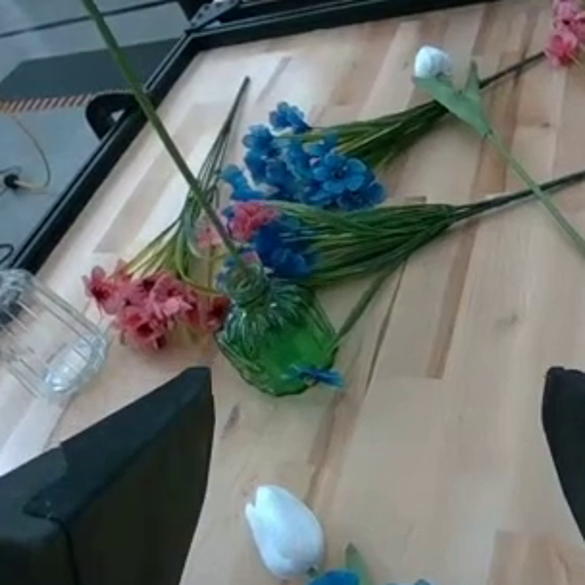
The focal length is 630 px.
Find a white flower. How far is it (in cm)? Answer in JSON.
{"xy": [287, 532], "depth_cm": 30.1}
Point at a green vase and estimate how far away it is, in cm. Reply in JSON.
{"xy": [278, 335], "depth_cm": 37.5}
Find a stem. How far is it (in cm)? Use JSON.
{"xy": [497, 143], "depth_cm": 47.4}
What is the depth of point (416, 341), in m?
0.386
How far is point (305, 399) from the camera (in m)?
0.387
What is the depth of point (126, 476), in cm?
7.0
